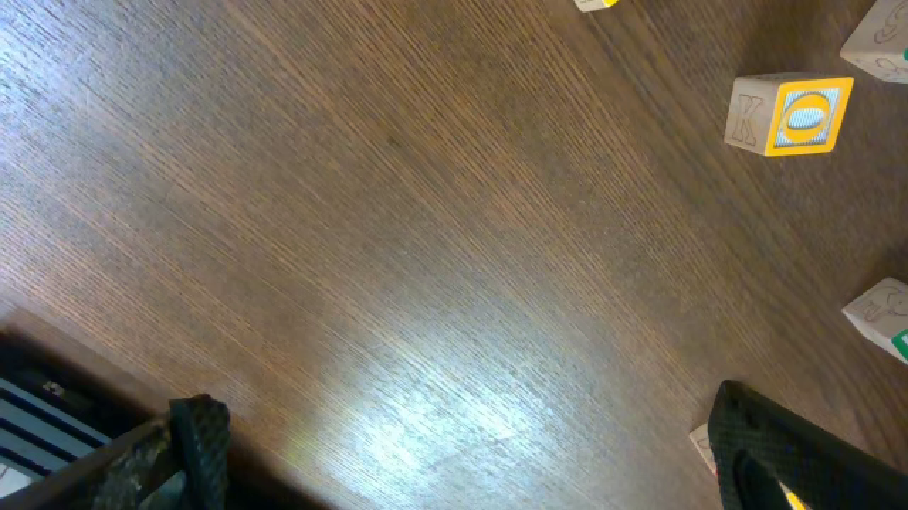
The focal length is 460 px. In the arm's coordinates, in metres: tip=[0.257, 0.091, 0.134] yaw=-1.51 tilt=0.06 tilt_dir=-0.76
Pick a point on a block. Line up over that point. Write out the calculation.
Block: pixel (786, 108)
Going straight down, the gripper lands at: (440, 204)
Gap right in the image ≈ 0.141 m
Gap up in the image ≈ 0.051 m
Image right, in the arm's axes = (cos(yaw), sin(yaw)) = (cos(-1.51), sin(-1.51)) = (0.061, -0.998)
Image up, in the arm's axes = (-sin(yaw), cos(yaw)) = (0.998, 0.061)
Move = gap right · image right + gap up · image up = 0.141 · (0.061, -0.998) + 0.051 · (0.998, 0.061) = (0.059, -0.138) m
Target = tip + move = (0.257, 0.091) + (0.059, -0.138) = (0.316, -0.047) m
Length of the move = √(0.059² + (-0.138)²) = 0.150 m
Already lined up (within 0.02 m)? 0.150 ≥ 0.02, so no
